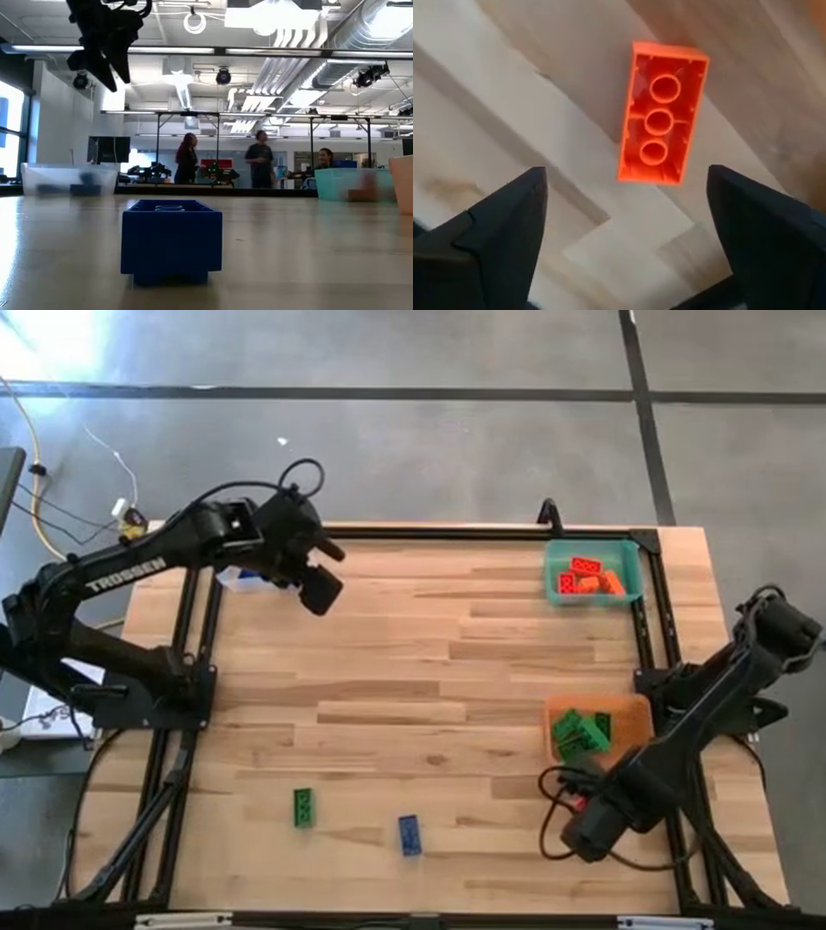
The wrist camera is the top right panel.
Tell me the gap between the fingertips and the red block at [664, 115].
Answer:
0.056 m.
